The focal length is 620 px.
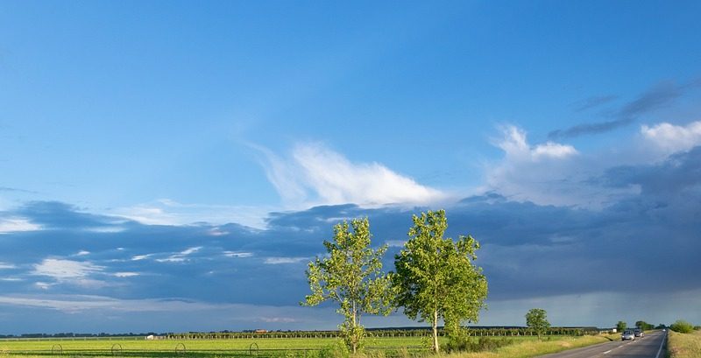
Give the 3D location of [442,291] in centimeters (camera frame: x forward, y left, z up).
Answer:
(5209, -765, -937)

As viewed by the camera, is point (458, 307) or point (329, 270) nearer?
point (329, 270)

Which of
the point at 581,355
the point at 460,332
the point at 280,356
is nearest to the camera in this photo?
the point at 280,356

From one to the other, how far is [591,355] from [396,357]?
17275 millimetres

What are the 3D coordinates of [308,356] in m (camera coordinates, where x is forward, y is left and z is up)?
(36.59, 2.49, -10.44)

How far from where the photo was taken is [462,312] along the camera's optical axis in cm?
5462

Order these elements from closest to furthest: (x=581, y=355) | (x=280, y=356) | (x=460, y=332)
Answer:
(x=280, y=356) → (x=581, y=355) → (x=460, y=332)

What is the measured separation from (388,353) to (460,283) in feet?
63.6

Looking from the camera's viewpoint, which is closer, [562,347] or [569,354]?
[569,354]

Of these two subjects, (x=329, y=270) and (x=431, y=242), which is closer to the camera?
(x=329, y=270)

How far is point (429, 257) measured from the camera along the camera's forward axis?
51.7m

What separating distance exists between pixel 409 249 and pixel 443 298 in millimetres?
5015

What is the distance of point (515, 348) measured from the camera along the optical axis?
56.9m

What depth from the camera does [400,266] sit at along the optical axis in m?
54.2

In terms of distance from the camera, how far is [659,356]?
50688 millimetres

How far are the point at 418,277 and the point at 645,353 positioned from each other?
22.8 m

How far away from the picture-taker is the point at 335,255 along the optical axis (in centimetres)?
4231

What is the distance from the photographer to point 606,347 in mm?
69812

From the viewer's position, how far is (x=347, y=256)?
42.8 meters

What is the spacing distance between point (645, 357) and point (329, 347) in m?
26.9

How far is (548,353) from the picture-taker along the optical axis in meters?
57.1

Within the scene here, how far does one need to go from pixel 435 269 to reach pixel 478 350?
485 inches

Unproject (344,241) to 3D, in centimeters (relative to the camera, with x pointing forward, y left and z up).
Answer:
(4284, 39, -427)
